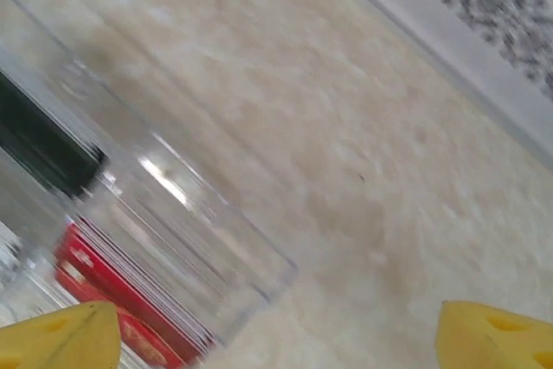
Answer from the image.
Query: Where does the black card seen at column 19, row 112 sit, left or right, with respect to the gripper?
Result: left
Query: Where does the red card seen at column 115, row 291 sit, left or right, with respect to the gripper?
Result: left
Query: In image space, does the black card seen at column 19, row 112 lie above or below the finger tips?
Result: Above
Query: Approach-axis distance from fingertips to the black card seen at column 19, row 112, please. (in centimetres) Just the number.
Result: 13.3
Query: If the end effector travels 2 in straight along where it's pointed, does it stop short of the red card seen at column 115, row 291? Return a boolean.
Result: True
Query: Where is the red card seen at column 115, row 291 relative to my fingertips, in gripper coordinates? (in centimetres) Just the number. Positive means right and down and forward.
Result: (-7.8, 9.0, 10.6)
